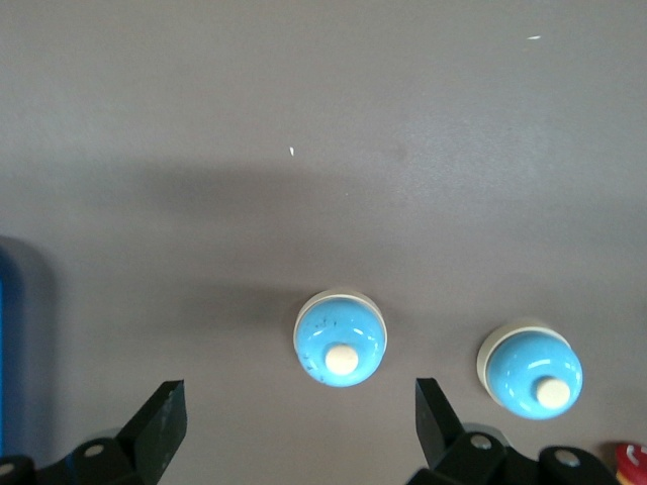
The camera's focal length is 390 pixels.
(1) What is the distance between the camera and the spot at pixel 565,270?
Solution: around 26.7 centimeters
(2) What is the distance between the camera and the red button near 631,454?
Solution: around 27.9 centimeters
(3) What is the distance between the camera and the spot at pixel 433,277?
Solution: around 27.0 centimeters
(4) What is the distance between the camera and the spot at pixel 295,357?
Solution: around 28.3 centimeters
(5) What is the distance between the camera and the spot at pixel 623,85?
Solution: around 24.4 centimeters
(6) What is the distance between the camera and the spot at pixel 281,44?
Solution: around 24.6 centimeters
